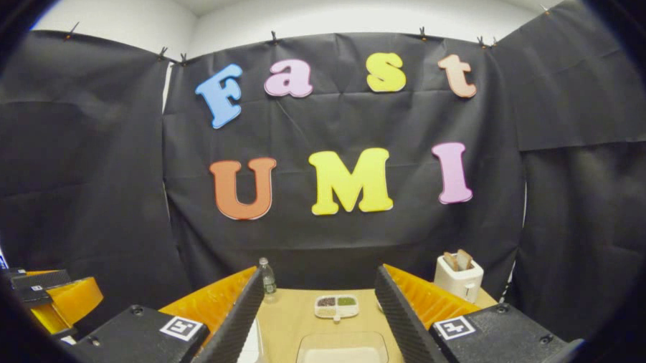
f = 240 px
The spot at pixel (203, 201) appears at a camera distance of 993 mm.
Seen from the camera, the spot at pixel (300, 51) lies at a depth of 1040 mm.
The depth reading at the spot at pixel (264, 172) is 1010 mm.
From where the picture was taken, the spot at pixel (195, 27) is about 1420 mm away.
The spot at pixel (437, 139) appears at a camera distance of 968 mm.
